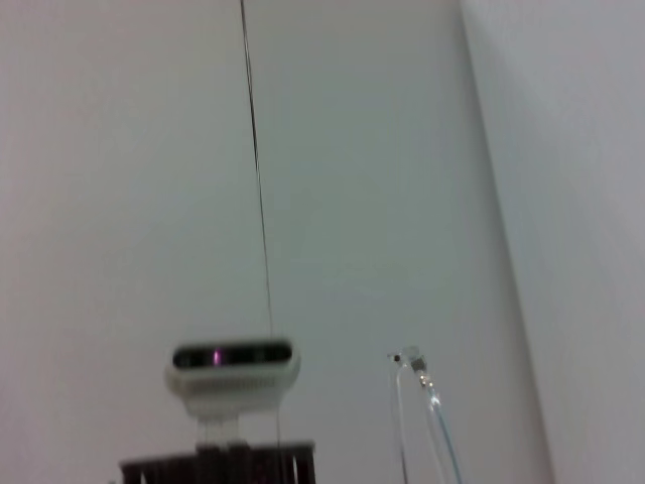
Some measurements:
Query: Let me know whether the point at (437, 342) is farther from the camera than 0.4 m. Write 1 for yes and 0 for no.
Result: 1
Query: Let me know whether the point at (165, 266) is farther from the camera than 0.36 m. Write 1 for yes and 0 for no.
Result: 1
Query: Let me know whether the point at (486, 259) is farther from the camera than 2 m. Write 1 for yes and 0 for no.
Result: 0
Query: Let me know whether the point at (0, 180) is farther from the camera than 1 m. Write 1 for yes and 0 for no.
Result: 0
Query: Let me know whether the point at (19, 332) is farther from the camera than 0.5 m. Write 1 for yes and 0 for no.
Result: 1
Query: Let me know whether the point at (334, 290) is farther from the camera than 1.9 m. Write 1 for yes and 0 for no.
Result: 0
